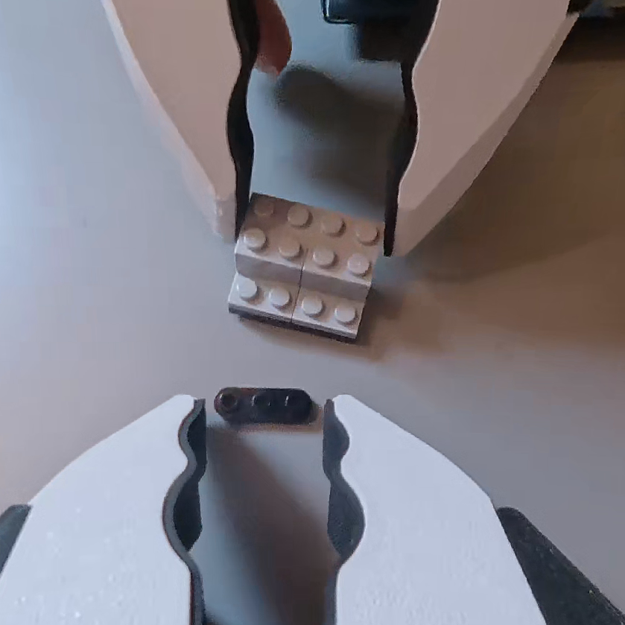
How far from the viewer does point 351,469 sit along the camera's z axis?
0.10 metres

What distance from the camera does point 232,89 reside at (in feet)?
0.40

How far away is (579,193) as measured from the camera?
0.17 meters

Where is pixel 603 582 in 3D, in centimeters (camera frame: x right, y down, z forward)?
(6.7, 6.4, 13.4)

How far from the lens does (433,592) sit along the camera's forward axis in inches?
2.94

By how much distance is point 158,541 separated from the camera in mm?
80

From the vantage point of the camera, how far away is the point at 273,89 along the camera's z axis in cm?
17.9

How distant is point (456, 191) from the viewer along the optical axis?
13.7 cm

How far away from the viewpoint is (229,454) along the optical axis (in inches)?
5.60

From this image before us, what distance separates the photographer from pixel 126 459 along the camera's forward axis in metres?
0.10
